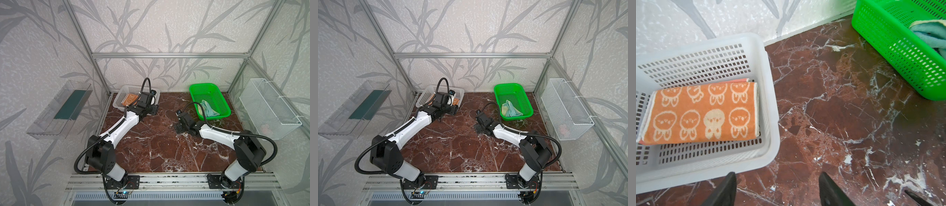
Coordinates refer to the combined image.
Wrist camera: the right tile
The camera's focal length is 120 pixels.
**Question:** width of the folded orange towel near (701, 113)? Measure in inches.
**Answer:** I'd estimate 5.2 inches.

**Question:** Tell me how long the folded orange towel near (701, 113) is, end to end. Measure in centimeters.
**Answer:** I'd guess 26.0 centimeters.

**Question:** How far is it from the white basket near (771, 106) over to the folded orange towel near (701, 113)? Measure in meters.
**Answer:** My estimate is 0.190 meters.

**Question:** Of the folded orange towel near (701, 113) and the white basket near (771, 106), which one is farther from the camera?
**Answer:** I think the folded orange towel.

